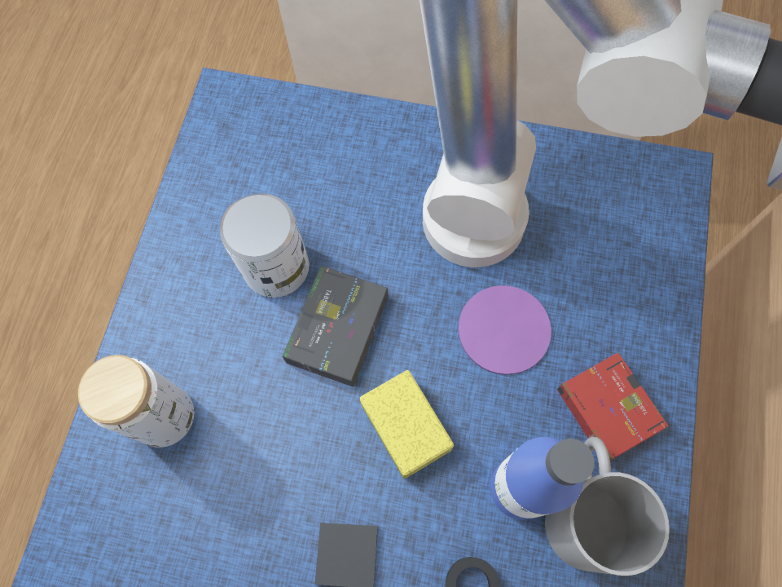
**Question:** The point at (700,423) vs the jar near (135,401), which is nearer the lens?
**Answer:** jar near (135,401)

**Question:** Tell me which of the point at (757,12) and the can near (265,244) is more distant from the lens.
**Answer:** point at (757,12)

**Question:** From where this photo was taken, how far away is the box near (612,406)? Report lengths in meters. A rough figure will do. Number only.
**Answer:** 0.69

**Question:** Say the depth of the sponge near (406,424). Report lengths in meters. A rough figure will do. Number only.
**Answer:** 0.67

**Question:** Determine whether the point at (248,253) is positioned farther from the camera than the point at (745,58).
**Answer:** yes

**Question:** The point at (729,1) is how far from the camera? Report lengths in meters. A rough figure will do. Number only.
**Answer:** 1.79

